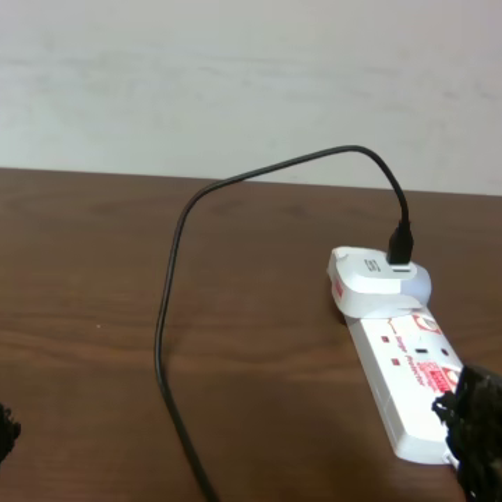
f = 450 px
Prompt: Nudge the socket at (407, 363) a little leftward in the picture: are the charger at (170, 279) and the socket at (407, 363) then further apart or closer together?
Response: Closer together.

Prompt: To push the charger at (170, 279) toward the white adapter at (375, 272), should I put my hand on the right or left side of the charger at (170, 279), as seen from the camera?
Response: Left.

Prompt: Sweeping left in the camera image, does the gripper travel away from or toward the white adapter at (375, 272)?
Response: Away from.

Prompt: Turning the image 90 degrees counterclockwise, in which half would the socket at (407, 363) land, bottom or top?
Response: Top.

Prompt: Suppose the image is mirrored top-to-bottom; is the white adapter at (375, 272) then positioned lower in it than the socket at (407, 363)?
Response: Yes.

